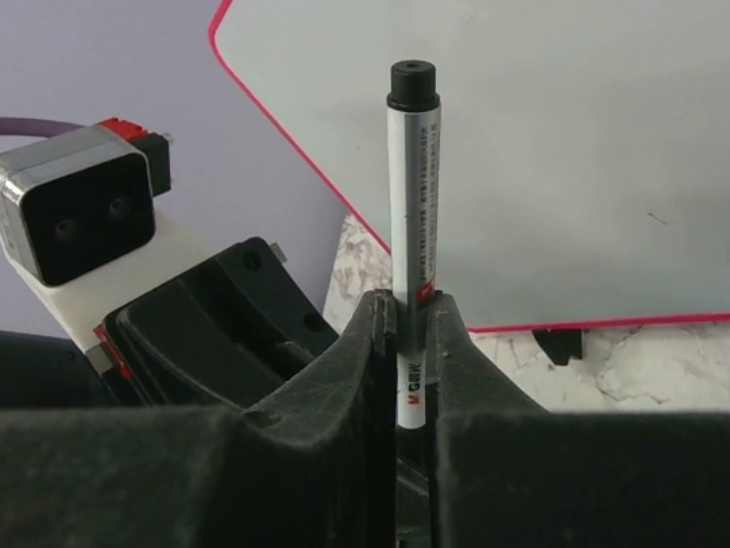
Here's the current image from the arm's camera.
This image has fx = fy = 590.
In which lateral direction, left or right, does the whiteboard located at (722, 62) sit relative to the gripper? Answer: Right.
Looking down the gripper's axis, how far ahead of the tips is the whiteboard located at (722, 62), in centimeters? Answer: 10.0 centimeters.
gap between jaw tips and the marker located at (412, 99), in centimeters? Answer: 6.0 centimeters.
